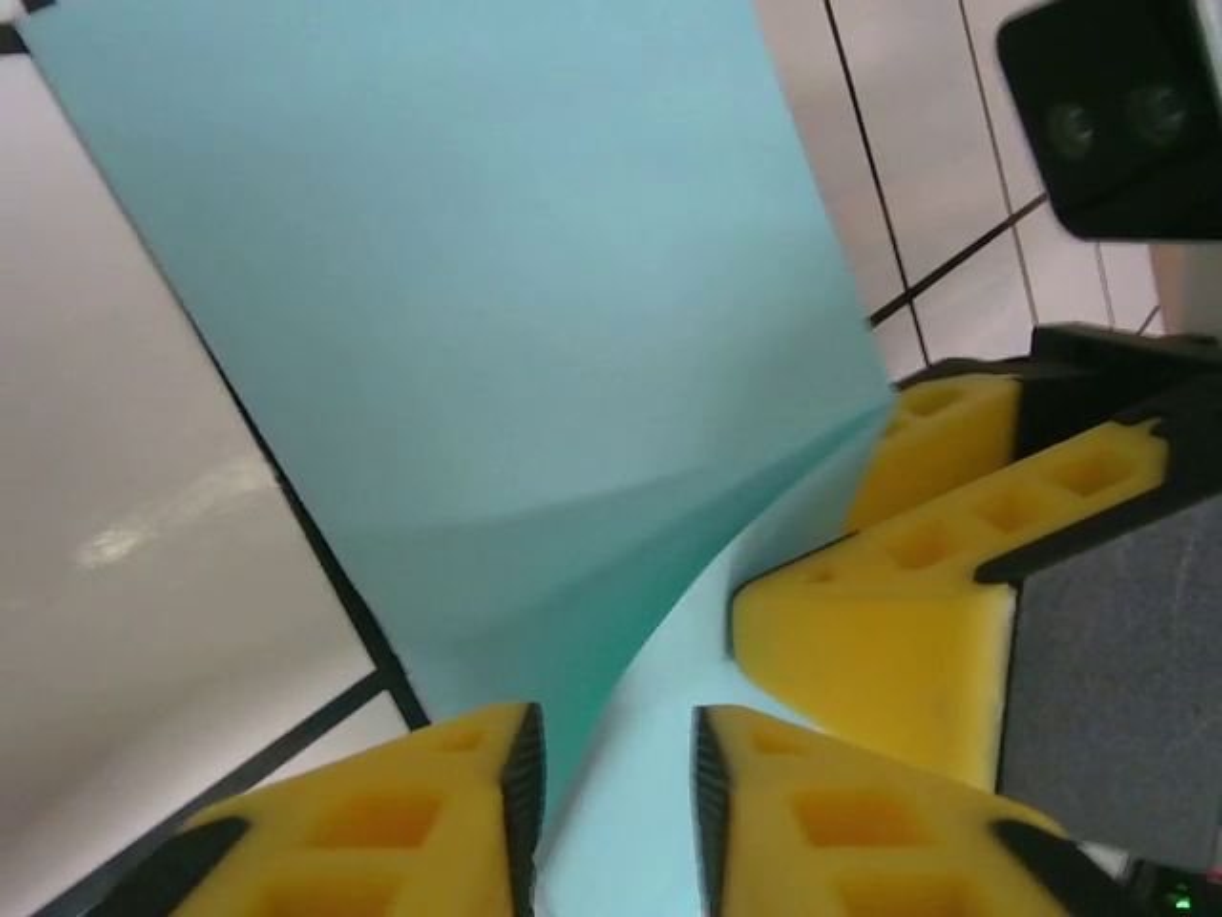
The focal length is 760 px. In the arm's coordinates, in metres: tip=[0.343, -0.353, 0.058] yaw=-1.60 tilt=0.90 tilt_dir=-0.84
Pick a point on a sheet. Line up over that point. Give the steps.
Sheet: pixel (480, 287)
Where the gripper would land: (435, 687)
Gap right in the image: about 0.004 m
Gap up in the image: about 0.069 m
Image right, in the arm's axes = (cos(yaw), sin(yaw)) = (cos(-1.60), sin(-1.60)) = (-0.029, -1.000)
Image up, in the arm's axes = (-sin(yaw), cos(yaw)) = (1.000, -0.029)
Move = gap right * image right + gap up * image up = 0.004 * (-0.029, -1.000) + 0.069 * (1.000, -0.029) = (0.069, -0.006) m
Goal = tip + move = (0.343, -0.353) + (0.069, -0.006) = (0.412, -0.359) m
Distance to move = sqrt(0.069^2 + (-0.006)^2) = 0.069 m
Lined up already (within 0.02 m)? 0.069 >= 0.02, so no
